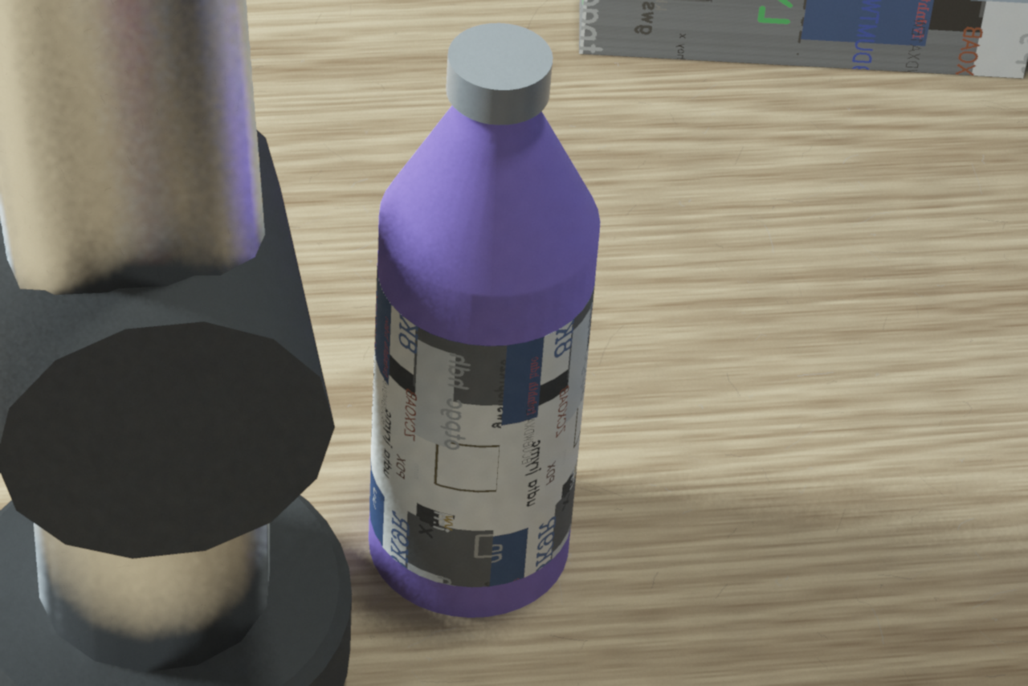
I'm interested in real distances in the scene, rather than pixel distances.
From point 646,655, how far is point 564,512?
5.3 centimetres

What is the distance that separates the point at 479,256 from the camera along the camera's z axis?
916mm

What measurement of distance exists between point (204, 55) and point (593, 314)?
1.142 ft

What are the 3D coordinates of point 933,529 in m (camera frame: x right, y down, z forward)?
(0.141, 0.063, 1.059)

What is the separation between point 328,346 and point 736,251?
0.157 meters

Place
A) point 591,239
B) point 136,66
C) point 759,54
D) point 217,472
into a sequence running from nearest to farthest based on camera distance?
point 136,66 → point 217,472 → point 591,239 → point 759,54

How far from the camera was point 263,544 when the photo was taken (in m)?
0.951

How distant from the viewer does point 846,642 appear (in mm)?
1022

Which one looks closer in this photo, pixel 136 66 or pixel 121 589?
pixel 136 66

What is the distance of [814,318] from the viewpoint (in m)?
1.130

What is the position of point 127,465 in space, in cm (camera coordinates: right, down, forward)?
(-10.6, 3.4, 86.6)

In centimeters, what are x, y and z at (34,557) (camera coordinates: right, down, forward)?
(-14.9, 6.7, 98.3)

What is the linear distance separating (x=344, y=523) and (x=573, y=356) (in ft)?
0.423

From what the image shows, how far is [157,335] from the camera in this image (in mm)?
834

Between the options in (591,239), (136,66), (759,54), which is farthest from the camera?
(759,54)

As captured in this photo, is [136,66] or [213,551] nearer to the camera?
[136,66]

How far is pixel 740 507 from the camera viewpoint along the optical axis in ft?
3.484

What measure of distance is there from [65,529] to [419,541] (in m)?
0.155

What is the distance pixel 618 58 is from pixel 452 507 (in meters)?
0.299

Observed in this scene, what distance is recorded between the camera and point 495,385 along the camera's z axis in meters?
0.946

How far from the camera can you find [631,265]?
45.05 inches

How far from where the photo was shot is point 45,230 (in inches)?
32.76
